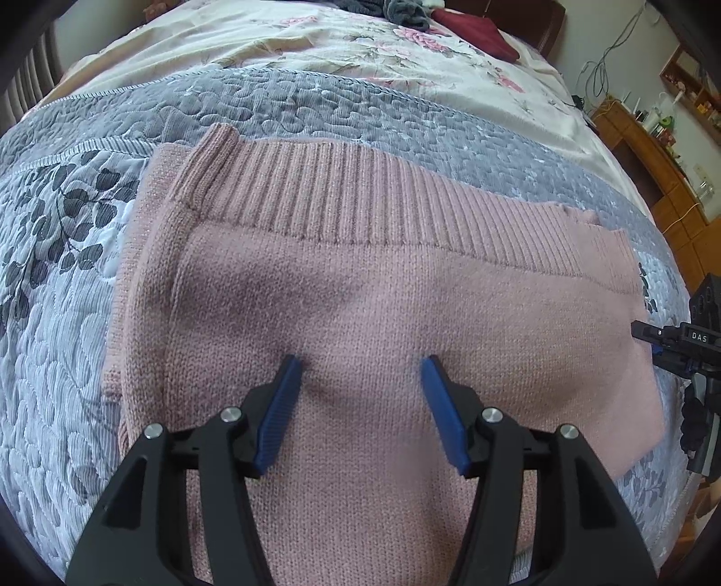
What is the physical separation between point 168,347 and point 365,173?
13.9 centimetres

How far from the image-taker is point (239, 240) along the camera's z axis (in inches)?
4.63

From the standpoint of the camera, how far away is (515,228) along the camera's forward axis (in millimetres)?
171

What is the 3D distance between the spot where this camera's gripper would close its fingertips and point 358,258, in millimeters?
53

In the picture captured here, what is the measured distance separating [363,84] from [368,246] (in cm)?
25.6

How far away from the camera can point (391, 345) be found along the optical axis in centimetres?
11.8

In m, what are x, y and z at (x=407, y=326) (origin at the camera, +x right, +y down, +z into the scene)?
(0.020, 0.014, 0.121)

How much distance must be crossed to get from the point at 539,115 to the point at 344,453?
681 mm

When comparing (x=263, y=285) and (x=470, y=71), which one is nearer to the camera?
(x=263, y=285)

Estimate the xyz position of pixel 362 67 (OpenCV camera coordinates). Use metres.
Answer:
(0.001, -0.298, 0.270)

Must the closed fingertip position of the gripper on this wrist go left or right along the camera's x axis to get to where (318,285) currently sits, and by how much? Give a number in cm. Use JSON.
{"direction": "left", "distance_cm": 1.9}

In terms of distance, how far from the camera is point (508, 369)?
0.415 ft

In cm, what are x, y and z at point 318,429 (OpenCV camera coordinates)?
(-1.8, 5.5, 10.4)

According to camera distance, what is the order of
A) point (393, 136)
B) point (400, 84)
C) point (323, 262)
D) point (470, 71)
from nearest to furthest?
1. point (323, 262)
2. point (393, 136)
3. point (400, 84)
4. point (470, 71)

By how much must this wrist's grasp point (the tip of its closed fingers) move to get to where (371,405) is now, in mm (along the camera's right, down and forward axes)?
(4, 12, -20)

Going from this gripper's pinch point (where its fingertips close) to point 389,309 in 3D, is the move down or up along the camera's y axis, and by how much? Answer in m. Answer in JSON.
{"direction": "up", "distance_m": 0.029}

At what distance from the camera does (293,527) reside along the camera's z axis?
0.270ft

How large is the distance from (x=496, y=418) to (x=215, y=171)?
6.84 inches

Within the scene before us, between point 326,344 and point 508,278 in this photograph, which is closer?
point 326,344

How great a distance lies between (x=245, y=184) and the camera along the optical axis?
0.133 metres

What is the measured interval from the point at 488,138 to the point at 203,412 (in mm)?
403

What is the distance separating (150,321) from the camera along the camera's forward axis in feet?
0.299

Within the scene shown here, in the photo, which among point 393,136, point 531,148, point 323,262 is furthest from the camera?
point 531,148

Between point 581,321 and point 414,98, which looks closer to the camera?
point 581,321

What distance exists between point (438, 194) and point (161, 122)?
0.236 metres

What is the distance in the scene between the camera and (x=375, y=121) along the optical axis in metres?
0.247

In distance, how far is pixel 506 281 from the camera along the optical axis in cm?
14.8
